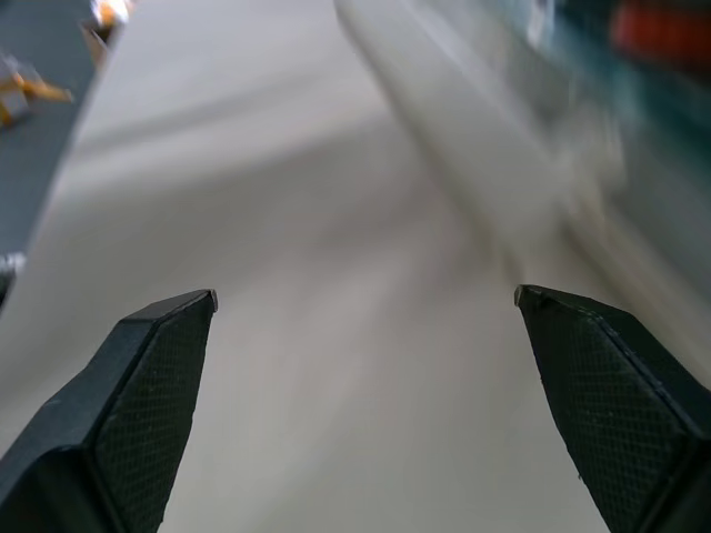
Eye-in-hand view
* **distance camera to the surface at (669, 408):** 5.8 cm
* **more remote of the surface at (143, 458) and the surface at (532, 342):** The surface at (532, 342)
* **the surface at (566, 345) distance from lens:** 8.1 cm
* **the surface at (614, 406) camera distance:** 6.7 cm
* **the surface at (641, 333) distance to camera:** 7.0 cm
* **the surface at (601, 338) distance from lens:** 7.0 cm
